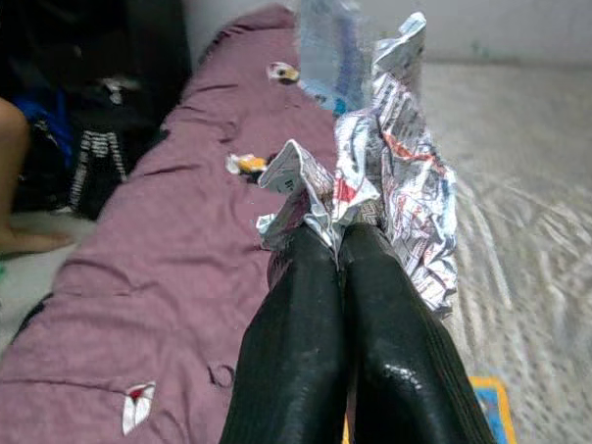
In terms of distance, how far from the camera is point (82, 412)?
0.41 meters

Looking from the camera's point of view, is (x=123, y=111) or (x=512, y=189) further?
(x=123, y=111)

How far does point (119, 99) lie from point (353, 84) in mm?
1158

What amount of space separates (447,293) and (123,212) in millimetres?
634

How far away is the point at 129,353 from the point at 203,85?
0.75m

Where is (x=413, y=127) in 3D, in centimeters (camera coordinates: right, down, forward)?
(3.9, -3.1, 13.1)

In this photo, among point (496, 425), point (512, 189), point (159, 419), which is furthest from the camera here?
point (512, 189)

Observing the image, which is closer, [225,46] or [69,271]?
[69,271]

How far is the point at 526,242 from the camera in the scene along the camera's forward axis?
25.02 inches

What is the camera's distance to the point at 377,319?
0.202 feet

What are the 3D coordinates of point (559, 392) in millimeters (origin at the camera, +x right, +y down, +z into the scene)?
(298, 193, 450)

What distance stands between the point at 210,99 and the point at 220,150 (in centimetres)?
23.4

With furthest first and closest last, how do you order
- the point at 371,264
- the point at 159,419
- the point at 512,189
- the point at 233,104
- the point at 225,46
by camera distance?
the point at 225,46
the point at 233,104
the point at 512,189
the point at 159,419
the point at 371,264

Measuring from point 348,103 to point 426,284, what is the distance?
0.201 ft

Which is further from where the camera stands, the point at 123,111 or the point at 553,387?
the point at 123,111

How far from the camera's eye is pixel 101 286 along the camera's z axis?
1.749 feet

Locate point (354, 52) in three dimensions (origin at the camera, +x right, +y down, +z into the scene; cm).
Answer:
(1.6, -4.7, 11.0)

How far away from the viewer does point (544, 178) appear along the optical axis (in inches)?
30.54

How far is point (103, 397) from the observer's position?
0.42 metres

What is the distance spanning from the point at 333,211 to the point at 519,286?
578mm

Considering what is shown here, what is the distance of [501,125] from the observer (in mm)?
937

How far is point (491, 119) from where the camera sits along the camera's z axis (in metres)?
0.96

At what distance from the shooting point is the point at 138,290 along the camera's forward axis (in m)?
0.52
